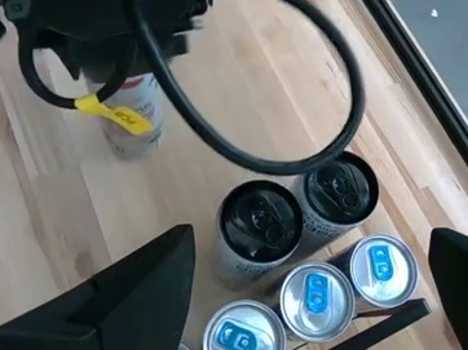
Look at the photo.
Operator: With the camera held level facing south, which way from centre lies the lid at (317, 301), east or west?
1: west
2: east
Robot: 1
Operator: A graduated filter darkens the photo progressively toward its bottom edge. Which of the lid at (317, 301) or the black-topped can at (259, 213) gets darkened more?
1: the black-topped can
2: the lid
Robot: 2
